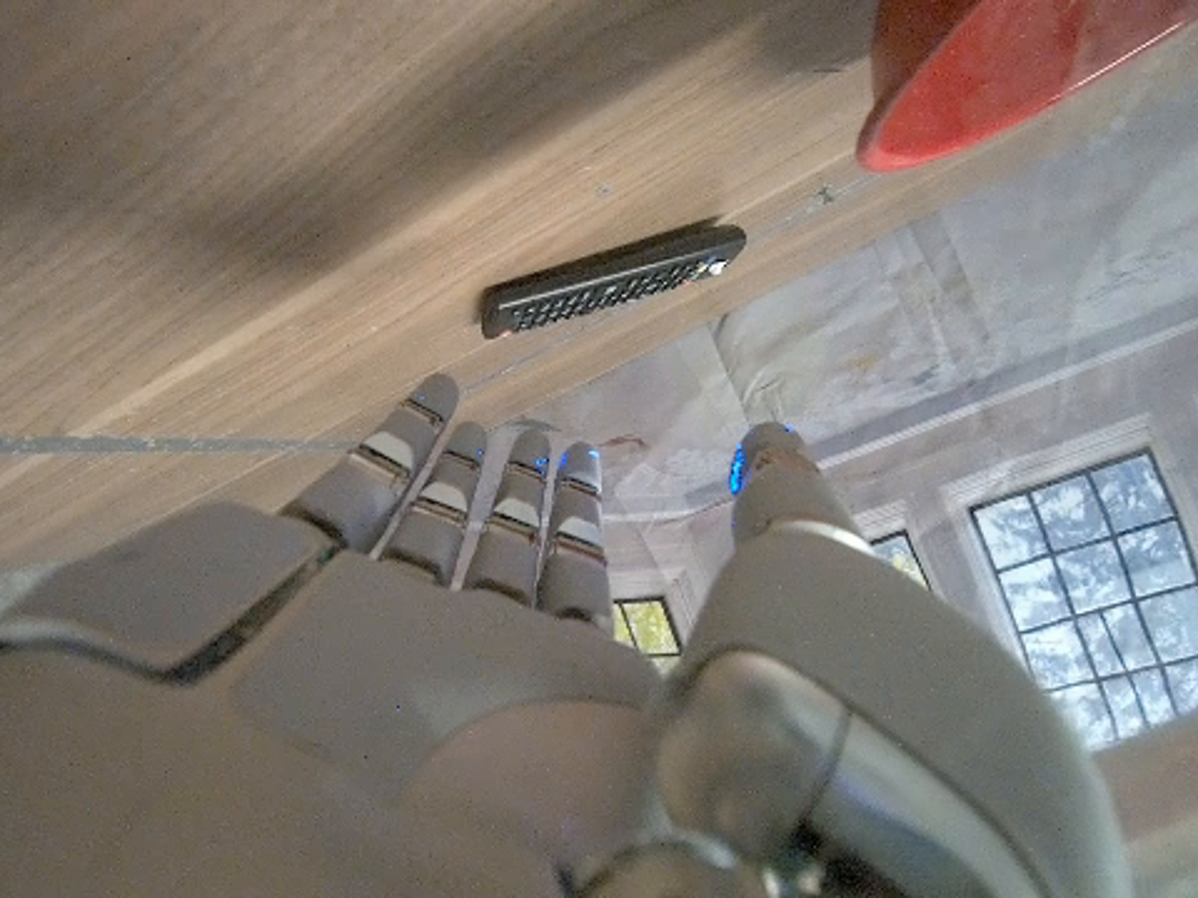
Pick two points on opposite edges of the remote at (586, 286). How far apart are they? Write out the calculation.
True size ≈ 16.9 cm
Opposite edges: (483, 318), (746, 237)
Size in the image = √((746 - 483)² + (318 - 237)²) = 275 px
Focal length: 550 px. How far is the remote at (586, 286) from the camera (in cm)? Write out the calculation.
Distance = focal length × true size / size in the image = 550 × 16.9 / 275 = 33.8 cm
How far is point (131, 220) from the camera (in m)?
0.152
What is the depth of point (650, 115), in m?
0.211
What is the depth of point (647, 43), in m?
0.174
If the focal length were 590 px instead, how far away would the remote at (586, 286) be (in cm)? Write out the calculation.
Distance = focal length × true size / size in the image = 590 × 16.9 / 275 = 36.3 cm
